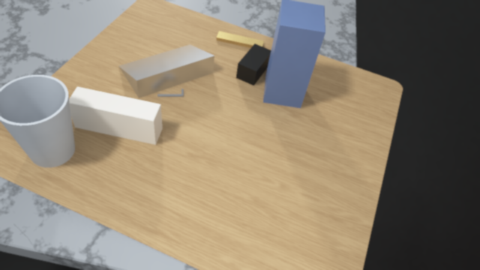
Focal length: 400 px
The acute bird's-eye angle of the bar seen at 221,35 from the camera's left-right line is 12 degrees.
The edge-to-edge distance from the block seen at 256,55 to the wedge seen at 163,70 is 0.039 m.
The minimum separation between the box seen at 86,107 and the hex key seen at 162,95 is 0.059 m.
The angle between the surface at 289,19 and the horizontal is 0 degrees.
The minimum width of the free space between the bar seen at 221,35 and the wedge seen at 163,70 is 0.048 m.
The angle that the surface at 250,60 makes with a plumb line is 90 degrees.
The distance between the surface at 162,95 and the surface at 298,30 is 0.232 m.
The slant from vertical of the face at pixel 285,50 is 0 degrees.
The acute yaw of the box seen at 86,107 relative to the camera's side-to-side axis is 11 degrees.
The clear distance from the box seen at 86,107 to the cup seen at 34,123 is 0.011 m.
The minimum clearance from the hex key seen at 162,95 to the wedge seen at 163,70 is 0.007 m.
